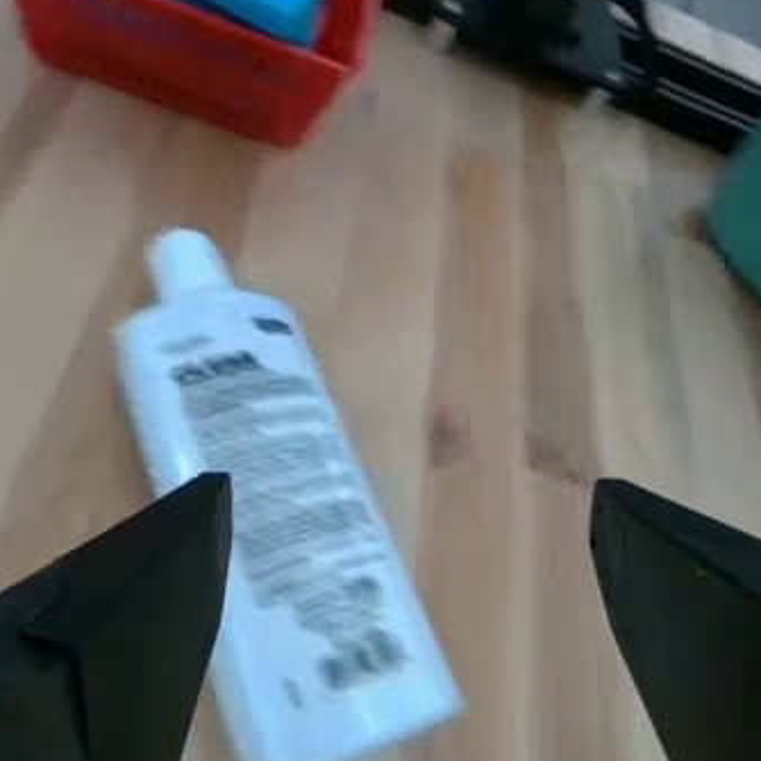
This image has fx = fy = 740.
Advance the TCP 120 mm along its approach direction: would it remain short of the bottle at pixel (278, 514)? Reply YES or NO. NO.
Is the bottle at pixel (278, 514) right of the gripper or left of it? Left.
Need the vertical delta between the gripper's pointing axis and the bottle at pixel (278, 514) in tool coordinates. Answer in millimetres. 55 mm down.
